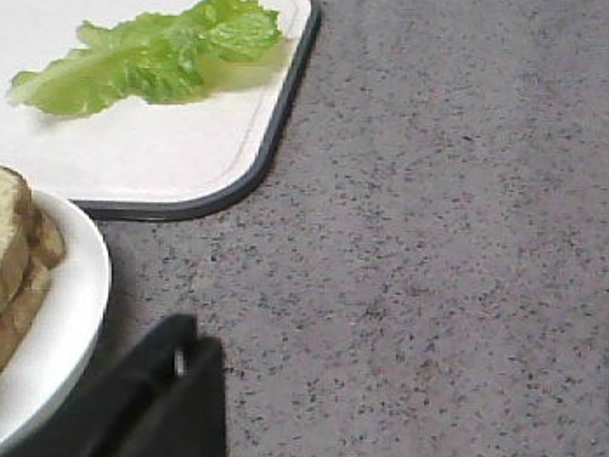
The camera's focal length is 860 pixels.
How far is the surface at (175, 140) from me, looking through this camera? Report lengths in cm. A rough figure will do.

48

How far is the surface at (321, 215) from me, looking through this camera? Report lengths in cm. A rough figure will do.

43

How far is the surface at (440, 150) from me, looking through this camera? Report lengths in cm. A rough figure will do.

46

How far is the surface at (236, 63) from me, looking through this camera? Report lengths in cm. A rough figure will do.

53

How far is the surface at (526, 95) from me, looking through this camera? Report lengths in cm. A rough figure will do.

49

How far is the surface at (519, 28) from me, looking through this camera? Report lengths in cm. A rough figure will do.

55

